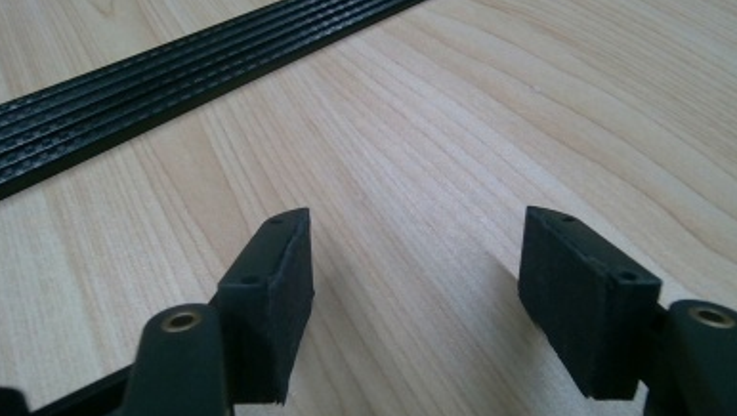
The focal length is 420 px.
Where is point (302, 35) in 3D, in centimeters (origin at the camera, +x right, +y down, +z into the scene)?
(-2.5, -6.5, 15.8)

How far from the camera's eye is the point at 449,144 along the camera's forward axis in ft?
0.43

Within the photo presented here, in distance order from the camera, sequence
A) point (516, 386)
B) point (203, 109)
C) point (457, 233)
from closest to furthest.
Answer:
point (516, 386) < point (457, 233) < point (203, 109)

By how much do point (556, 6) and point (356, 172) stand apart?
11.7 cm

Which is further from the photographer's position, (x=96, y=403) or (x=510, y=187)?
(x=510, y=187)

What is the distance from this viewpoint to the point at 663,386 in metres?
0.06

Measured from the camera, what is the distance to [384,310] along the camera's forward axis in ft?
0.34

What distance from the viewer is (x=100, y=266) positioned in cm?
11.3

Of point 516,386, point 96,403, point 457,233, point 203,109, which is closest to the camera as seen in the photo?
point 96,403

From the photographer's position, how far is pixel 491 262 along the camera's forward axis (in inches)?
4.34

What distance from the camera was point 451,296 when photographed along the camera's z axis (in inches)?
4.16

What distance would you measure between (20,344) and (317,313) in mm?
72

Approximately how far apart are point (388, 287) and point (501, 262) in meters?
0.03

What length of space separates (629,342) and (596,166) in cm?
7.6

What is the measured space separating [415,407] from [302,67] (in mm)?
118

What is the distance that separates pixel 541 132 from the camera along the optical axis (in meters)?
0.13

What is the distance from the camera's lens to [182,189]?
0.412 ft

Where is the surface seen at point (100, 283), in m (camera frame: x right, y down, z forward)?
(-0.070, 0.020, 0.111)

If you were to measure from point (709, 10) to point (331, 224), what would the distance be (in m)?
0.18

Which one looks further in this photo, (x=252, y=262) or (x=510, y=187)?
(x=510, y=187)

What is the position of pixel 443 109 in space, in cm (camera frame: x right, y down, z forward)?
(2.6, -3.3, 14.0)

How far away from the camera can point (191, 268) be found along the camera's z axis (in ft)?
0.37

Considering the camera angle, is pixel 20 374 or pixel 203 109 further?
pixel 203 109
